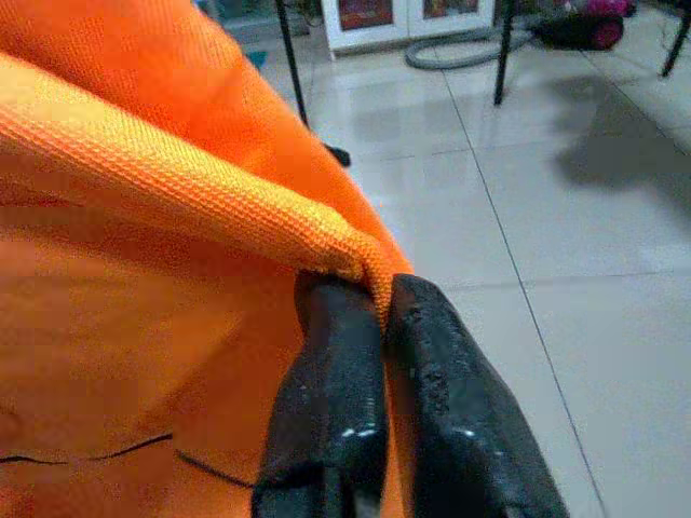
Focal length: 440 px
Tell me whether pixel (672, 276) is closer to the camera than the orange hem located at (324, 253).
Answer:
no
Judging by depth only, is pixel (574, 432) nearer to the viewer than pixel (57, 178)?
Answer:
no
What is the Euclidean distance between pixel (574, 432) and the orange hem located at (324, 253)? Answer in cm. Tell me briefly.
Answer:
roughly 78 centimetres
Need depth of pixel (37, 157) from the camera. Answer in cm. Tell me briefly.
Answer:
About 7 centimetres from the camera.
How far does pixel (363, 393) sit from pixel (157, 149)? Answer in cm. Answer in a sentence.
Answer:
It comes to 5 centimetres.
How far off is pixel (528, 452) from whoever took this picture? Answer in cm. Answer in a sentence.
Answer:
That's 6 centimetres.
What is the distance between the camera and pixel (157, 149)? Answer in cm. Tell me briefly.
Answer:
Looks like 7 centimetres.
